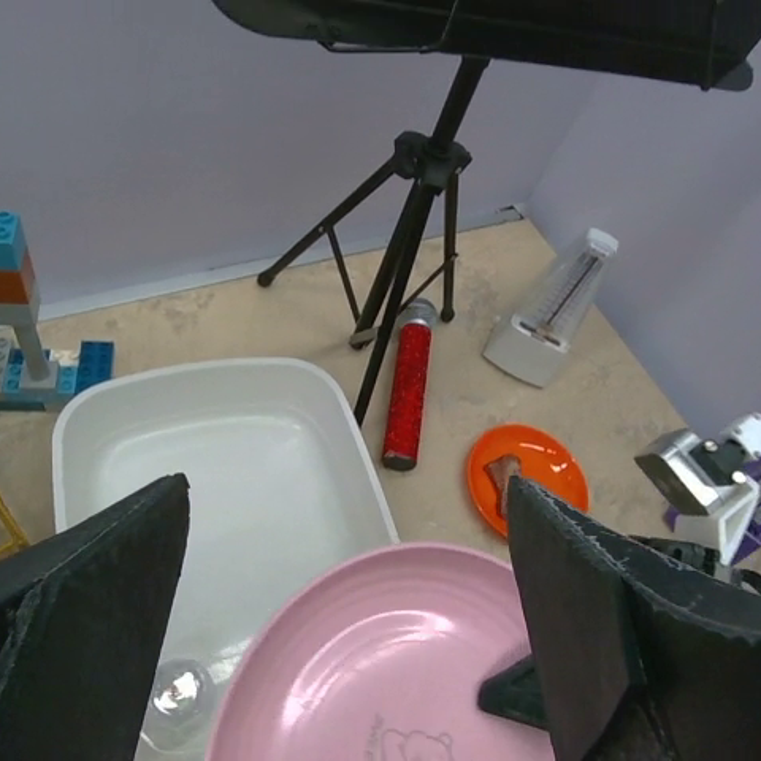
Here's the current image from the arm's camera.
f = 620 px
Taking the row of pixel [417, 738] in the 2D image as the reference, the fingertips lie above it.
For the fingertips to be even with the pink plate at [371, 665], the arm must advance 0.016 m.
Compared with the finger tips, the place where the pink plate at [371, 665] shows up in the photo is lower.
